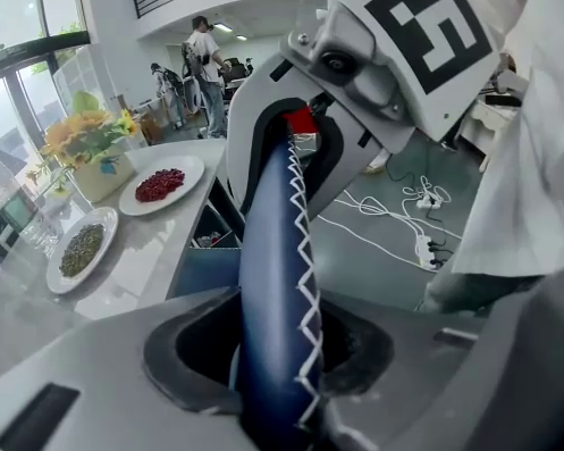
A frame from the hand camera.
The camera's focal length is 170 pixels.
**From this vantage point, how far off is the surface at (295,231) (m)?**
0.081 metres

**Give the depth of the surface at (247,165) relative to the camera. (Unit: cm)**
10.9 centimetres

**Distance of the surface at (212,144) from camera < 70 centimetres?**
yes

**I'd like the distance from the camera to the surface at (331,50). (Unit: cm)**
5.3 centimetres

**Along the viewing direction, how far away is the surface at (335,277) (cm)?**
94.3 centimetres

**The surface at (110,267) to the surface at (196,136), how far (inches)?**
120.9 inches

